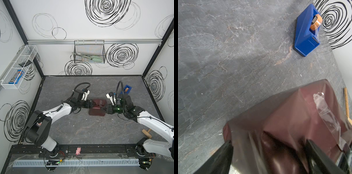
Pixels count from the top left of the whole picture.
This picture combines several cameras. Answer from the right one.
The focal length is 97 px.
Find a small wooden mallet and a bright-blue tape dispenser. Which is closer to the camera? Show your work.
Small wooden mallet: pixel (347, 105), depth ≈ 45.7 cm
Bright-blue tape dispenser: pixel (307, 33), depth ≈ 30.7 cm
Depths: 30.7 < 45.7
Answer: bright-blue tape dispenser
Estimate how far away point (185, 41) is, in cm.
16.8
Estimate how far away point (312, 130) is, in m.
0.100
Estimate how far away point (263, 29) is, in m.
0.276
